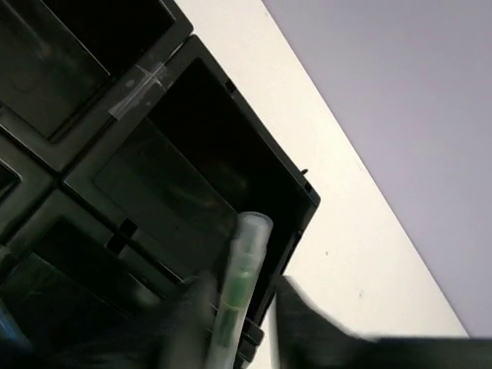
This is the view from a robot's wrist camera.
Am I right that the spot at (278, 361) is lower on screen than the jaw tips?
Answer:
Yep.
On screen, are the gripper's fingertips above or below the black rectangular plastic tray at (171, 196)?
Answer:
Below.
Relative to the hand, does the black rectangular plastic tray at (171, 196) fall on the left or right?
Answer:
Left.
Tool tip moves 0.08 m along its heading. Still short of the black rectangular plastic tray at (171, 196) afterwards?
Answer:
Yep.
